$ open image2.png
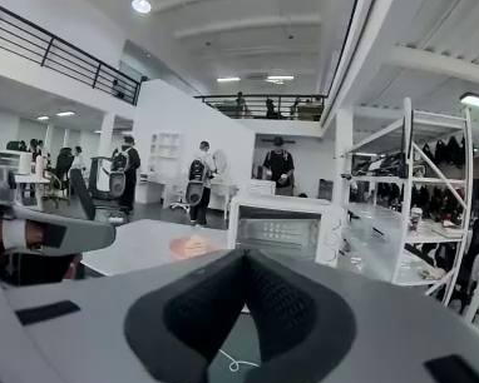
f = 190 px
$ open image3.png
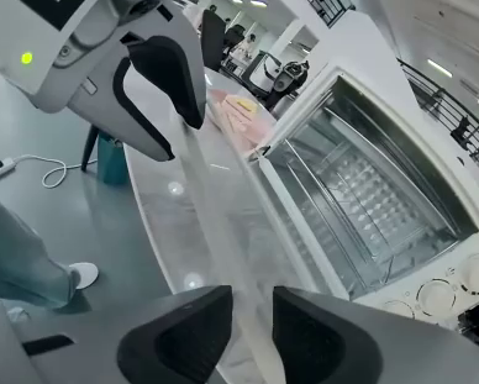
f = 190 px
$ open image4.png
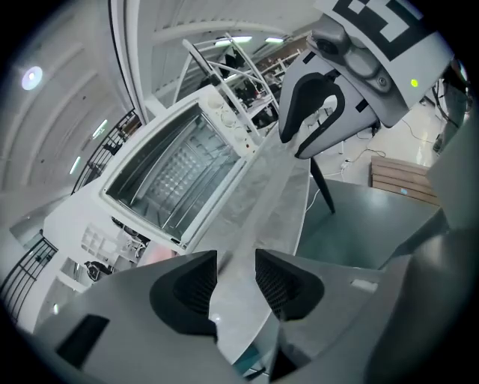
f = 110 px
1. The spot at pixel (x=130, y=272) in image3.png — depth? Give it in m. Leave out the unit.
0.77
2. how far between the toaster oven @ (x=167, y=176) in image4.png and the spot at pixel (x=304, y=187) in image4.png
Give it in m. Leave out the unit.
0.48
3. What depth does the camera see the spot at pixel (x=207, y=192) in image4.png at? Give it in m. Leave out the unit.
0.37
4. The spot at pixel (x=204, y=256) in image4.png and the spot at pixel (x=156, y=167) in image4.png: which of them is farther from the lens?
spot at pixel (x=156, y=167) in image4.png
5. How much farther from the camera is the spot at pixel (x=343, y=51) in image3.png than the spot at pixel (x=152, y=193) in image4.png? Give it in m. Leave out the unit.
2.77
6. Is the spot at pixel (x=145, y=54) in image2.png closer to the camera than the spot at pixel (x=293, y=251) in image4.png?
Nope
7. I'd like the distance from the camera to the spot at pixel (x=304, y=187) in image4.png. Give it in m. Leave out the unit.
0.19
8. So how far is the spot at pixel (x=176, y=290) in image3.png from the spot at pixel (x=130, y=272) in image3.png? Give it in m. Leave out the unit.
0.81
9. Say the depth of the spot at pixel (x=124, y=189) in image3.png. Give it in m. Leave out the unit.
1.01
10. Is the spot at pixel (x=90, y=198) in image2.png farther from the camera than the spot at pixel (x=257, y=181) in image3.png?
Yep
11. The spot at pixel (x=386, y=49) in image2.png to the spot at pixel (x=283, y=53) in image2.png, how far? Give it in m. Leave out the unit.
4.94
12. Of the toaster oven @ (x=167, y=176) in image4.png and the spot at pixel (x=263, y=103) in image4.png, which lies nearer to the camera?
toaster oven @ (x=167, y=176) in image4.png
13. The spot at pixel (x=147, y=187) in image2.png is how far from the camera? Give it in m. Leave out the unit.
4.25
